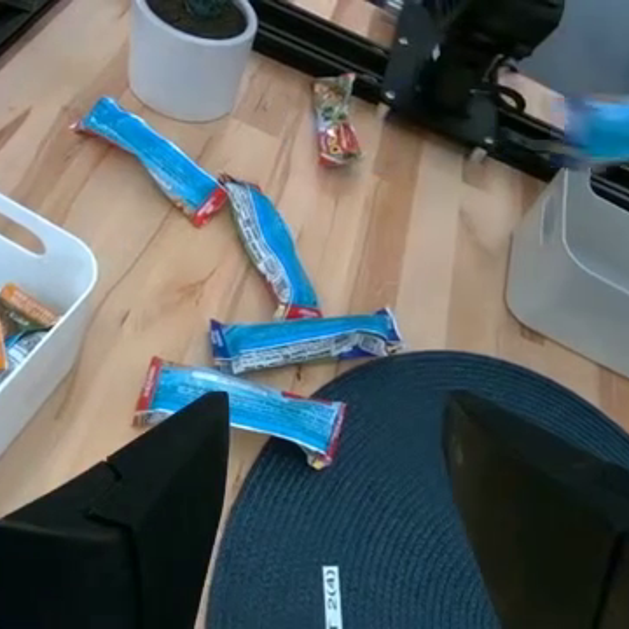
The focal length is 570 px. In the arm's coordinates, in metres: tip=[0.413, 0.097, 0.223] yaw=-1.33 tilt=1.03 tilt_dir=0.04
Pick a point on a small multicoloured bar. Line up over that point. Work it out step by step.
Small multicoloured bar: at (334, 119)
Going straight down, the gripper lands at: (175, 618)
Offset right in the image ≈ 0.087 m
Offset up in the image ≈ 0.394 m
Image right, in the arm's axes = (cos(yaw), sin(yaw)) = (cos(-1.33), sin(-1.33)) = (0.238, -0.971)
Image up, in the arm's axes = (-sin(yaw), cos(yaw)) = (0.971, 0.238)
Move = offset right × image right + offset up × image up = 0.087 × (0.238, -0.971) + 0.394 × (0.971, 0.238) = (0.403, 0.009) m
New position = tip + move = (0.413, 0.097) + (0.403, 0.009) = (0.816, 0.106) m
Length of the move = √(0.403² + 0.009²) = 0.403 m
Lined up before moving (within 0.02 m)? 0.403 ≥ 0.02, so no
